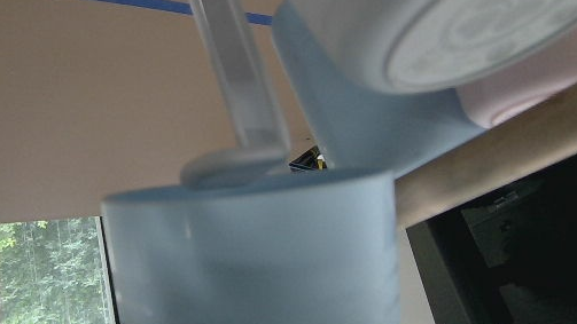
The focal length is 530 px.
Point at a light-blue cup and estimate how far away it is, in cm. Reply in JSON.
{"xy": [266, 277], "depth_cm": 9.0}
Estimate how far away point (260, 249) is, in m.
0.090
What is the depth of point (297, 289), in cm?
9.1
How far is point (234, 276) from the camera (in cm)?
9.0
